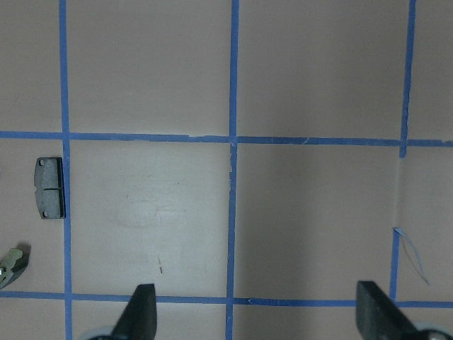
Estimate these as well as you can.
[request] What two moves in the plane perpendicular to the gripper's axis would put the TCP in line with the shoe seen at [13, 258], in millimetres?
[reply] 319mm to the left; 100mm down
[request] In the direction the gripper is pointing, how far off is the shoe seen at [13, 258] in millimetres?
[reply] 290mm
